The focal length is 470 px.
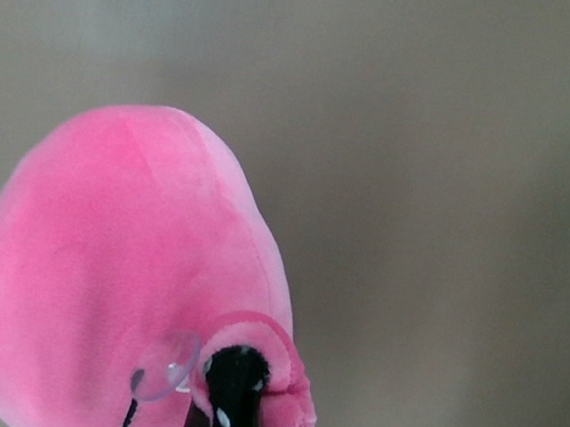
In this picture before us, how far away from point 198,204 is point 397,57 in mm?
415

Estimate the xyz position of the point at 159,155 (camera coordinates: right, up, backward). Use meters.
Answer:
(-0.045, 0.021, -0.169)

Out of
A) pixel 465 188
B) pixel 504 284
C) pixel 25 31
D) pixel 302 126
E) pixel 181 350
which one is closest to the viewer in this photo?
pixel 181 350

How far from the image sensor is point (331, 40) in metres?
0.493

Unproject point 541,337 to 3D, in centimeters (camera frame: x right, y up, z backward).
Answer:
(37.4, -18.2, -69.9)

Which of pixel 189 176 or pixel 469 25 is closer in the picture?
pixel 189 176

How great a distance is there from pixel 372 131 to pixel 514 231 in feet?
0.801

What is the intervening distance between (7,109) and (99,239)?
1.227 ft

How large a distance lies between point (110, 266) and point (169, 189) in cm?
3.3

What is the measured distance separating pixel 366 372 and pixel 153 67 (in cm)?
48.0

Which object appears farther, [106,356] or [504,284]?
[504,284]

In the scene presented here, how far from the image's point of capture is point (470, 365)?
0.691 m

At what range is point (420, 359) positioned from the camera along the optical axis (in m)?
0.668

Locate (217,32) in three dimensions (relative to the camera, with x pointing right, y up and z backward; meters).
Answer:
(-0.066, 0.176, -0.468)

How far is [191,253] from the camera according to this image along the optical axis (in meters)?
0.151

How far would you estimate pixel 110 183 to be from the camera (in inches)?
6.46

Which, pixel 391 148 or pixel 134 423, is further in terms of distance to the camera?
pixel 391 148

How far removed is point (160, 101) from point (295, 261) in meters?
0.240

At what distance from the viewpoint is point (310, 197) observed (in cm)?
54.8

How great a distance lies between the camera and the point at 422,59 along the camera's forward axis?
52.0 centimetres

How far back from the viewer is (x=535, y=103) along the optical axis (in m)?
0.565

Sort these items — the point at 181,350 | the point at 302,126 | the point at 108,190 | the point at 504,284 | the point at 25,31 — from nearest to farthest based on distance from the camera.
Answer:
the point at 181,350
the point at 108,190
the point at 25,31
the point at 302,126
the point at 504,284

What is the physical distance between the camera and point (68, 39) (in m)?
0.442
